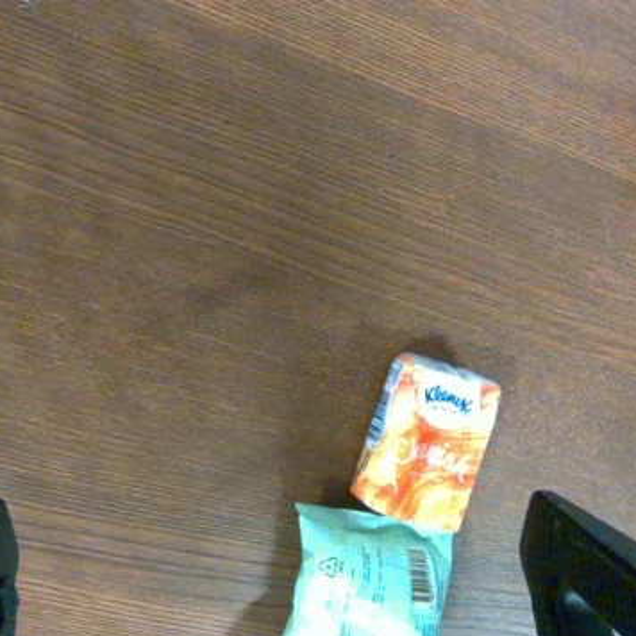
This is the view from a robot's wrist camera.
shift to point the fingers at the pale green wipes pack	right: 2 inches, down: 6 inches
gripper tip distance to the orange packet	8 inches
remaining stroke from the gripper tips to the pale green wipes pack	5 inches
